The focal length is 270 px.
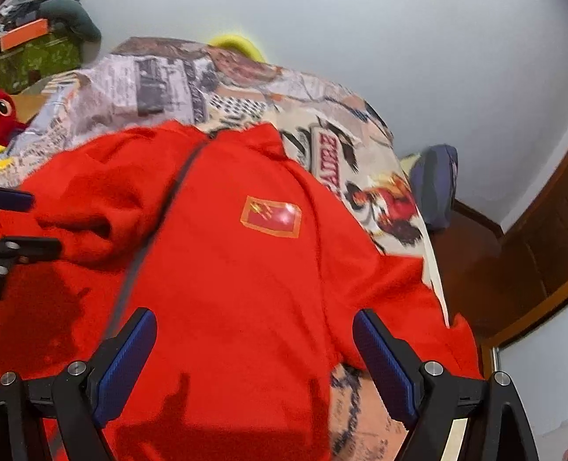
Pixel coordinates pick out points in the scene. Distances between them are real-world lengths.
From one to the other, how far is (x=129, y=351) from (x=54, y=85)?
1.141 m

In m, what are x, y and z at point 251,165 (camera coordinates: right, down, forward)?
(-0.040, -0.082, 0.333)

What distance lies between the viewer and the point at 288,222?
29.0 cm

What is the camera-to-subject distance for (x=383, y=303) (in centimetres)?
28.4

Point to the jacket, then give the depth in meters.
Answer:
(243, 293), 0.226 meters

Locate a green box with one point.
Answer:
[36, 60]

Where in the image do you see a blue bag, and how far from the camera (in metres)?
(434, 183), 1.232 metres

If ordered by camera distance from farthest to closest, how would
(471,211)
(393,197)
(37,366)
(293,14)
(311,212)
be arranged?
(471,211)
(293,14)
(393,197)
(311,212)
(37,366)

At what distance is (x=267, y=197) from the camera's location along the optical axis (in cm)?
30.5

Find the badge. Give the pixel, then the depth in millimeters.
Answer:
(271, 216), 289 millimeters

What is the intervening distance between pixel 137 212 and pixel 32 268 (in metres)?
0.133

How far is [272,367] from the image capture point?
190mm

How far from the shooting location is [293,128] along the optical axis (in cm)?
45.3

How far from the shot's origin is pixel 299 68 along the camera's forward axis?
1.177 m

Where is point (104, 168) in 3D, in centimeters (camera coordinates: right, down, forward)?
(-25.2, -9.3, 31.6)

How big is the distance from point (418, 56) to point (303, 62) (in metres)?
0.591

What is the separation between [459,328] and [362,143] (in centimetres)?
37.9

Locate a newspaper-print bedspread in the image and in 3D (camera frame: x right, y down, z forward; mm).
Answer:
[172,86], at (-215, -295, 458)

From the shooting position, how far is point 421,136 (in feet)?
4.345

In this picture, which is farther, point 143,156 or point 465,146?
point 465,146

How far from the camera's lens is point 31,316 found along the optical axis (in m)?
0.148

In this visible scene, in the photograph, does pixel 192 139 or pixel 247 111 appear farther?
pixel 247 111
